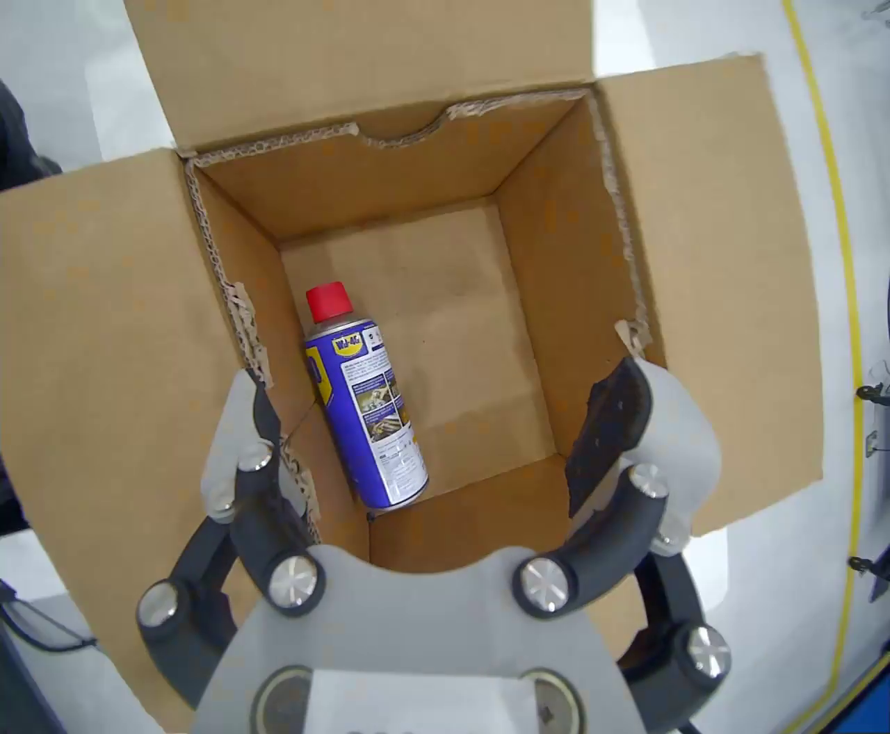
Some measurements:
Judging by the image, how wide do you think the red cap is? Report lengths in inches. Number only. -> 1.2
Work out how far the red cap is from the camera's viewpoint. Report lengths in inches. Number only. -> 10.6
